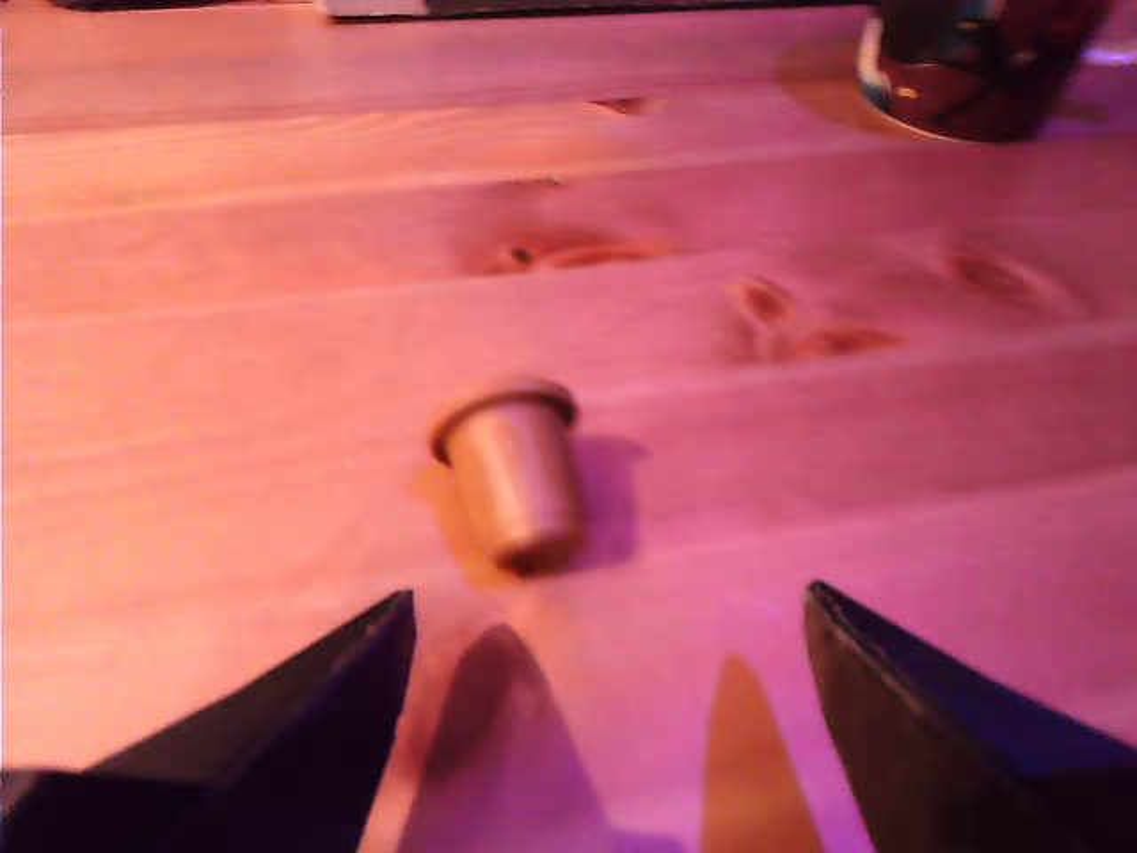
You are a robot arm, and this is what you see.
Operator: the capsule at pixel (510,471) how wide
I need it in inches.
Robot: Around 0.9 in.
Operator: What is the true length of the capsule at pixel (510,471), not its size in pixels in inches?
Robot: Around 1.5 in.
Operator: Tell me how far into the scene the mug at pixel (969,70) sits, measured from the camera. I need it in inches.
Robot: Around 10.2 in.
